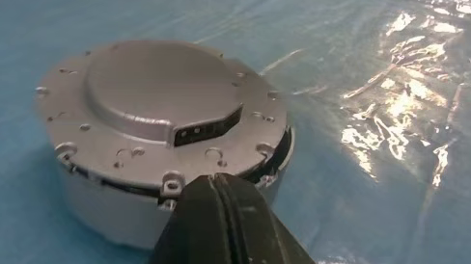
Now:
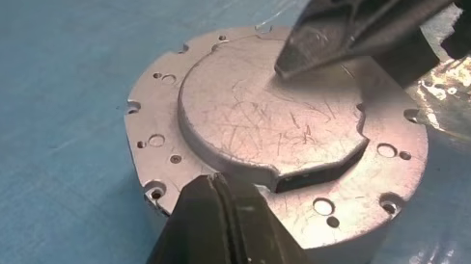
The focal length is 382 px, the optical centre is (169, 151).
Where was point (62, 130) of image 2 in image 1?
[2, 107]
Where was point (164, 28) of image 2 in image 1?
[115, 32]
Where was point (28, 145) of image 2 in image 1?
out of view
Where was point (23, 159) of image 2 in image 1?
out of view
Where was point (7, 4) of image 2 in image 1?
out of view
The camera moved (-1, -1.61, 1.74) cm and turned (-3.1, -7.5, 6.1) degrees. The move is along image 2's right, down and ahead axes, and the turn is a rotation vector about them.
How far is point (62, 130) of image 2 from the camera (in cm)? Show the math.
Match in image 1: (2, 107)
Lens distortion: small
Without the rotation = (2, 107) rotated by (3.1, 7.5, -6.1) degrees = (53, 103)
Parallax in y = 103 - 130 = -27 px
Pixels from centre = 103 - 151 = -48 px
Depth = (focal length · move down - pixels from centre · move ahead) / parallax = (382 · (-1.61) - (-48) · 1.74) / (-27) = (-615.02 - (-83.52)) / (-27) = -531.5 / (-27) = 19.7 cm
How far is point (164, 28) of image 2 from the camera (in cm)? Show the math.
Match in image 1: (115, 32)
Lens distortion: small
Without the rotation = (115, 32) rotated by (3.1, 7.5, -6.1) degrees = (151, 14)
Parallax in y = 14 - 28 = -14 px
Pixels from centre = 14 - 151 = -137 px
Depth = (focal length · move down - pixels from centre · move ahead) / parallax = (382 · (-1.61) - (-137) · 1.74) / (-14) = (-615.02 - (-238.38)) / (-14) = -376.64 / (-14) = 26.9 cm
